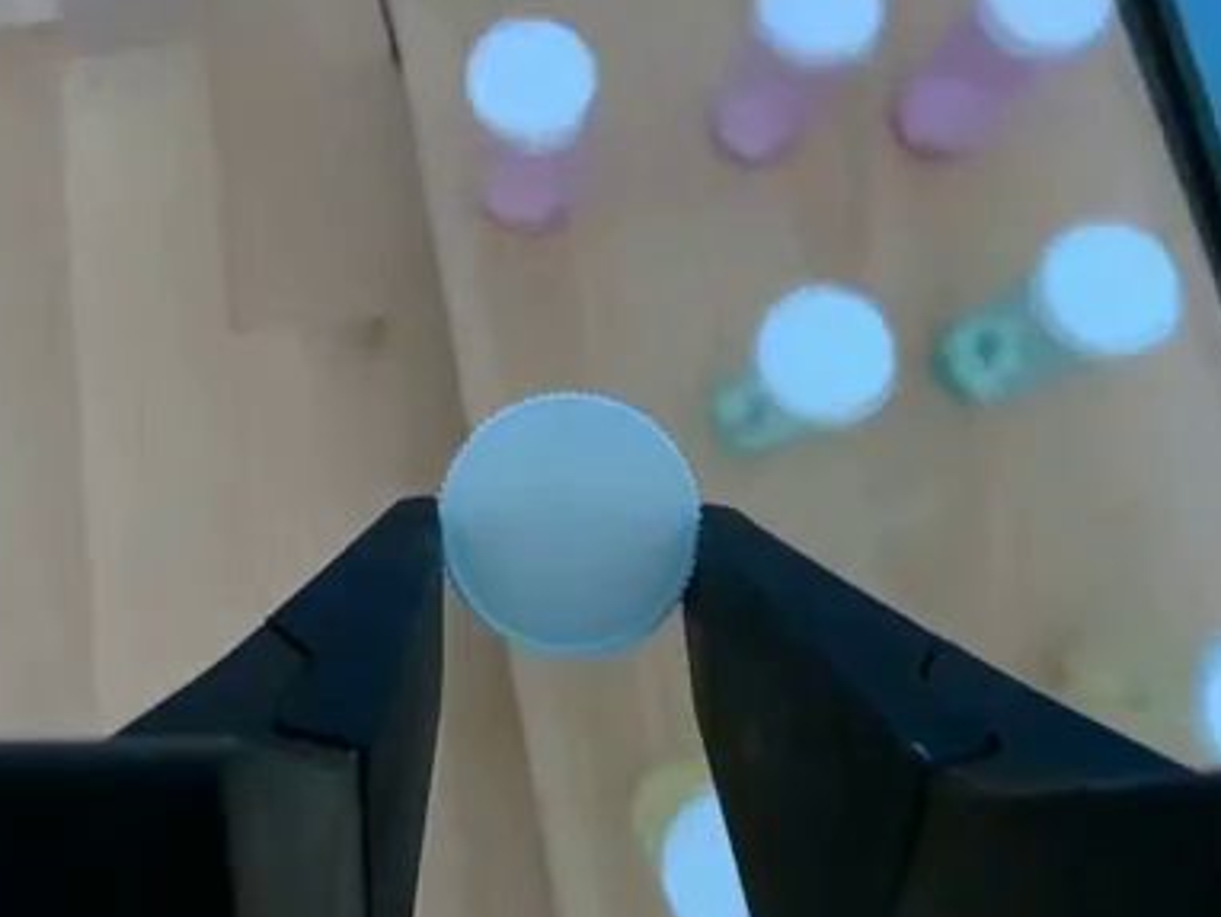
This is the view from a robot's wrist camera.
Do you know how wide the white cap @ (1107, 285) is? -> ~2.8 centimeters.
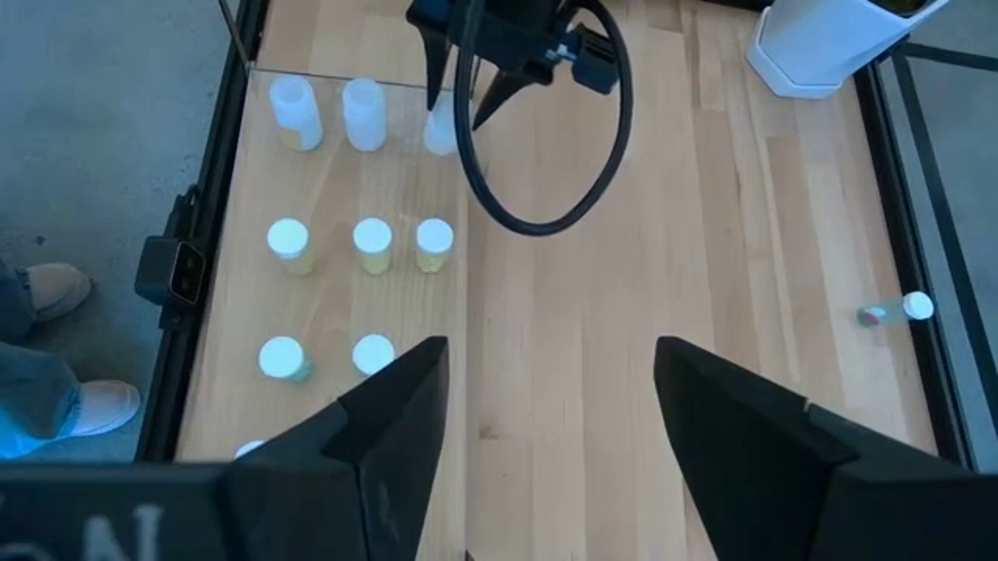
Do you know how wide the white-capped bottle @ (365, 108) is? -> ~3.3 centimeters.
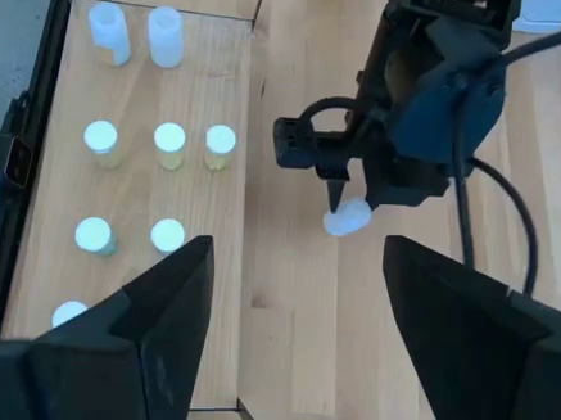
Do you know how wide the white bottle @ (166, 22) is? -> ~3.2 centimeters.
